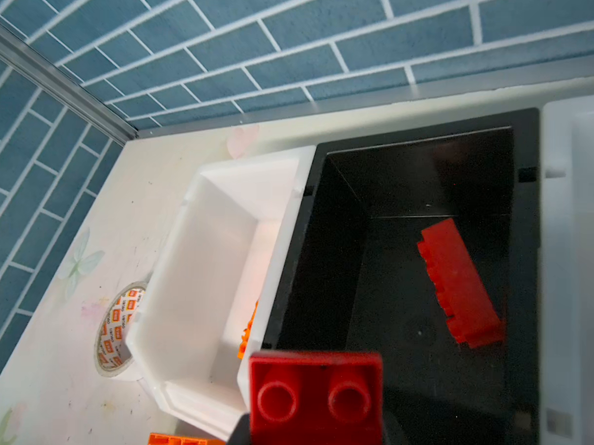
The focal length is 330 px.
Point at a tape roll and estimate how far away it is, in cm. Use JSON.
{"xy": [112, 354], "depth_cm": 34.0}
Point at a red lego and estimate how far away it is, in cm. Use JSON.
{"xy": [315, 426], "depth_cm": 7.7}
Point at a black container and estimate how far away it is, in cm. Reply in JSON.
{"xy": [354, 301], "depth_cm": 23.7}
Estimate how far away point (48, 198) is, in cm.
56.1
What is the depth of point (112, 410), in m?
0.333
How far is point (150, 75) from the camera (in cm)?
45.8
